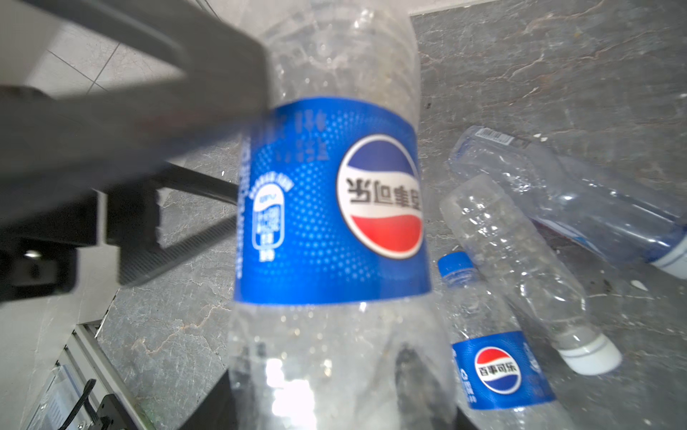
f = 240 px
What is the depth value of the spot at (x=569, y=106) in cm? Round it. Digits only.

26

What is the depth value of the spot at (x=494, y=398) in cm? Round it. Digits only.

17

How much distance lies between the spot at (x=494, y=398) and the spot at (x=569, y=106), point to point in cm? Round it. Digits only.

29

